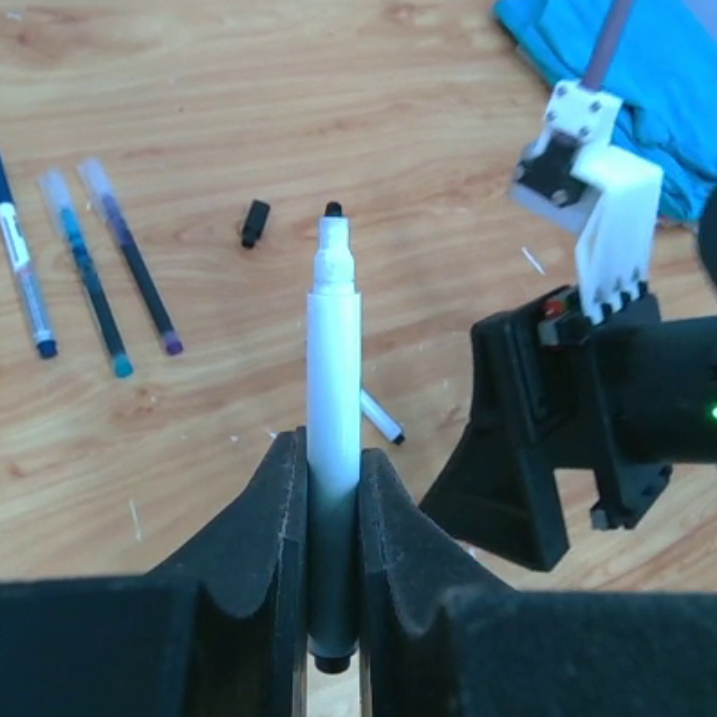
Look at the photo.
I need to know which is nearer the camera, the white pen at (333, 333) or the teal cloth at (690, 53). Format: JSON
Answer:
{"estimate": "white pen"}
How far does the white pen at (333, 333) extend at its longest, in metres? Format: JSON
Answer:
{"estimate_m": 0.078}
